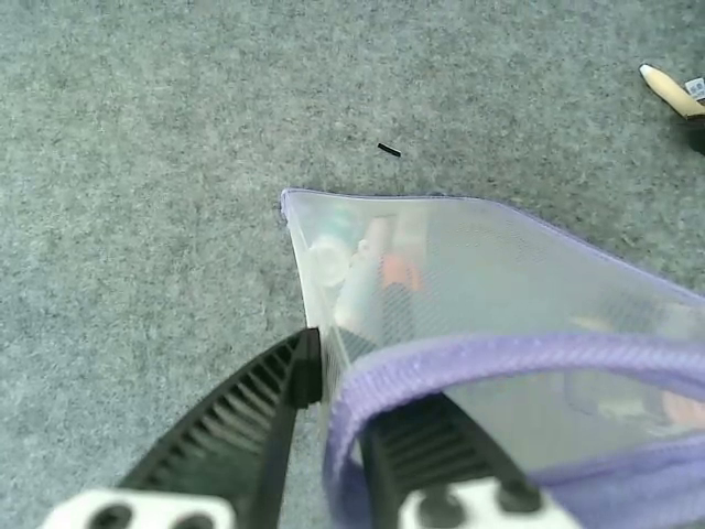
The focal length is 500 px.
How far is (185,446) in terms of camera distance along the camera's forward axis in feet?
0.30

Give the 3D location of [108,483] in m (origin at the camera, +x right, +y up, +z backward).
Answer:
(-0.129, -0.116, -0.265)

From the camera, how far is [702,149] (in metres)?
0.31

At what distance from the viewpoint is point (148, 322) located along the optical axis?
28.0cm

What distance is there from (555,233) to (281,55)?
198 mm

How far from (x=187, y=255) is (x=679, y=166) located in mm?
303

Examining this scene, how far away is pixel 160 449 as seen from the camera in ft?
0.30

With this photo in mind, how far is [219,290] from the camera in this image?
0.28 metres

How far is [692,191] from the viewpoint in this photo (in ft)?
1.01

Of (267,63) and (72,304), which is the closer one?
(72,304)

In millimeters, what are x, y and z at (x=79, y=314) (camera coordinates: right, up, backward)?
(-151, -28, -278)

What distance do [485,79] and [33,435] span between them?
331mm

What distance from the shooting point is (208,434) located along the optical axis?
0.10 m

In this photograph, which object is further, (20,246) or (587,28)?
(587,28)

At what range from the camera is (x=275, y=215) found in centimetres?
29.3

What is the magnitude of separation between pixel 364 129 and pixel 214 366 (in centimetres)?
16.4

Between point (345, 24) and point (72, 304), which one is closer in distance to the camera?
point (72, 304)
